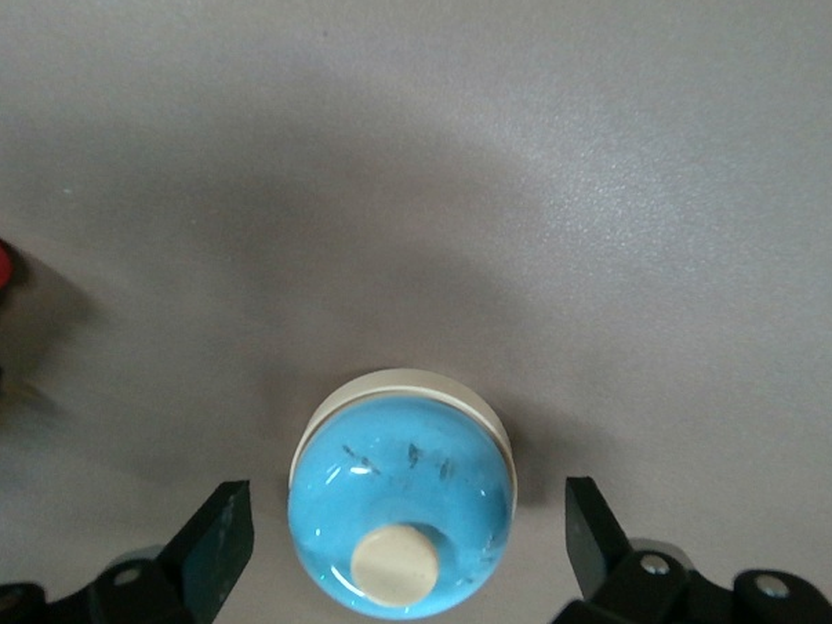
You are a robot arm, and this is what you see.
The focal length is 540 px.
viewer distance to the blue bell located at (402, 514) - 12.0 cm
